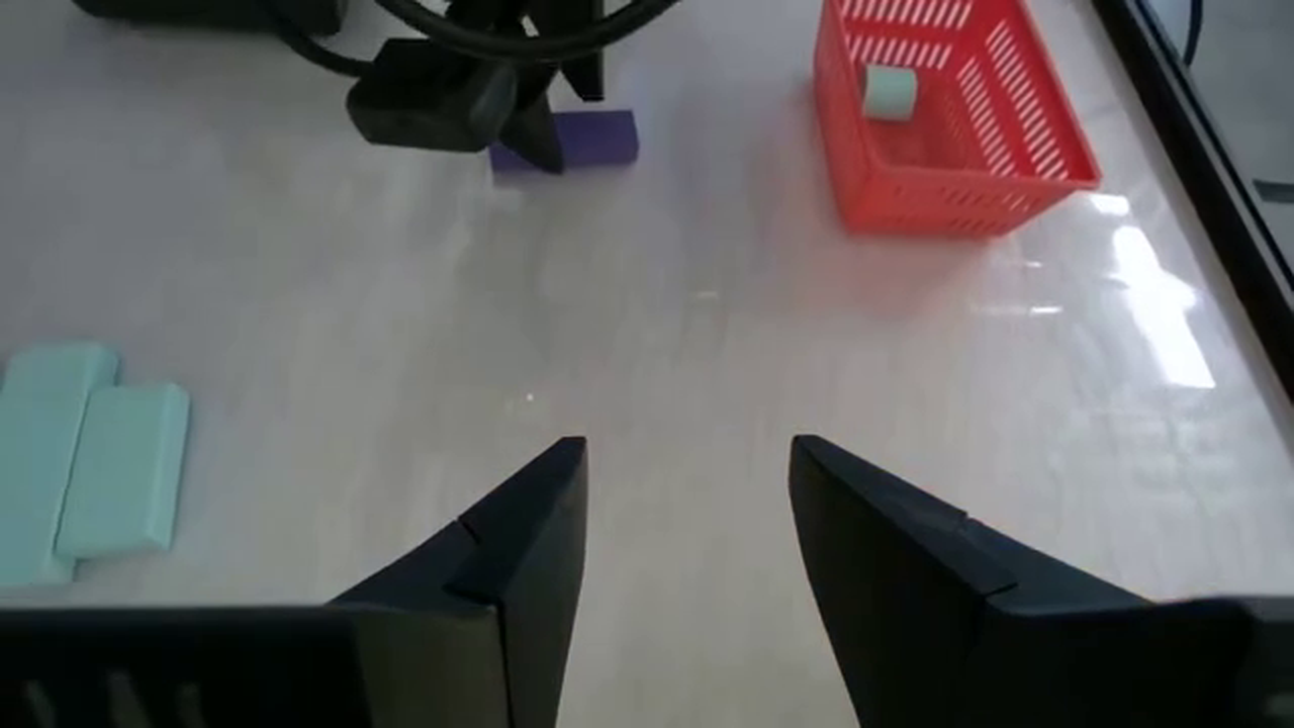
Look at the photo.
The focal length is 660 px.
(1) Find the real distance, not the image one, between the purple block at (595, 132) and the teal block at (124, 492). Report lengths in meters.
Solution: 0.249
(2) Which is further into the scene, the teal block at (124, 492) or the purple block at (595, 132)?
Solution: purple block
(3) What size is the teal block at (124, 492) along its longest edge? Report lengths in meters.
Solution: 0.061
